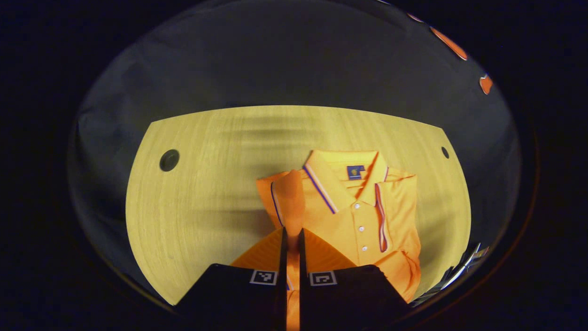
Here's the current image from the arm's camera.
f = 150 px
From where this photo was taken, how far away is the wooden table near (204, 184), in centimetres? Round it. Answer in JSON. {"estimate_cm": 23}
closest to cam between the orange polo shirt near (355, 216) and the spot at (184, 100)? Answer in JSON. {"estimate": "orange polo shirt near (355, 216)"}
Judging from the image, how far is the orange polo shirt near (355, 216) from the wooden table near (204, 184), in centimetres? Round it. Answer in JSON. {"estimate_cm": 27}
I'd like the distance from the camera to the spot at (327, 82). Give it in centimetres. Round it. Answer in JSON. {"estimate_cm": 26}
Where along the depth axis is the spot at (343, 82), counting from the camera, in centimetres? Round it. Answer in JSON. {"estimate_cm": 26}
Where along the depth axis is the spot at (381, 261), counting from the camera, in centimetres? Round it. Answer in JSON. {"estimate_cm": 19}
